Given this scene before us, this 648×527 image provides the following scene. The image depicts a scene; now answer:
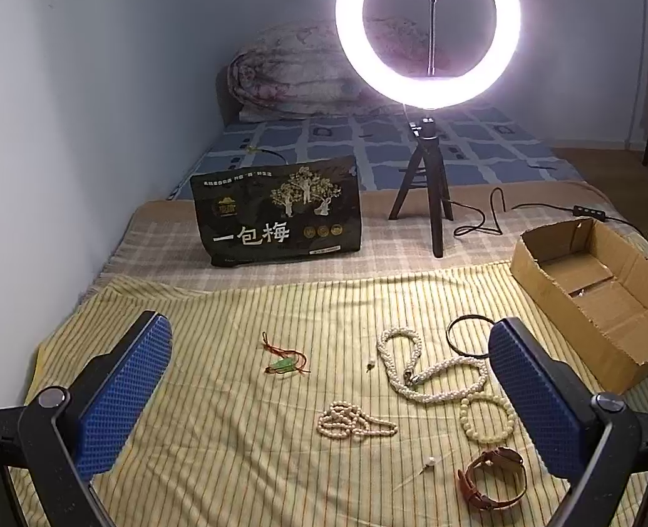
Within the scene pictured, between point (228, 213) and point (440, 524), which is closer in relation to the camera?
point (440, 524)

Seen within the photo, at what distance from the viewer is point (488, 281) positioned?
50.4 cm

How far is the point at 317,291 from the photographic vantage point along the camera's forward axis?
0.515m

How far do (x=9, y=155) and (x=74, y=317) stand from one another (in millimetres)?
237

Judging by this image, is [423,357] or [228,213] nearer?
[423,357]

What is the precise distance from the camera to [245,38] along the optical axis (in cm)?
135.1

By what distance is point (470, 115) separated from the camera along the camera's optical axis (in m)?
1.225

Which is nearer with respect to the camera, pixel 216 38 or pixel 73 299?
pixel 73 299

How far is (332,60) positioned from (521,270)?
3.152 ft

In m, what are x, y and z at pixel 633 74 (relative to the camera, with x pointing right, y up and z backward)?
(1.773, 0.982, -1.452)

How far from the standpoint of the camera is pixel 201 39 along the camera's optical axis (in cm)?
97.6

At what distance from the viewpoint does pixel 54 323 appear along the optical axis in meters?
0.443

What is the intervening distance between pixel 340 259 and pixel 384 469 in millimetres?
327

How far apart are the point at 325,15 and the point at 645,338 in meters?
1.572

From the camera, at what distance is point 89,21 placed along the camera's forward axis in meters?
0.456

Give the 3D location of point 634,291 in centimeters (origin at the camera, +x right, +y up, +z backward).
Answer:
(44.1, -6.0, -42.0)

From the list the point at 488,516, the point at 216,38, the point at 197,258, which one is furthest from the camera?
the point at 216,38

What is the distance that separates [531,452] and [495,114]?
126.0 centimetres

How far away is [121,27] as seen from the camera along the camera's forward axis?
1.838ft

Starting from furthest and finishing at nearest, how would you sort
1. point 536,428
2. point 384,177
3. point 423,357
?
point 384,177
point 423,357
point 536,428

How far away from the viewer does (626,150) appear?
5.615ft

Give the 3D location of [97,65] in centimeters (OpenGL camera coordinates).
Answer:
(-39.2, 32.3, -51.3)

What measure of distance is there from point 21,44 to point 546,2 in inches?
80.10
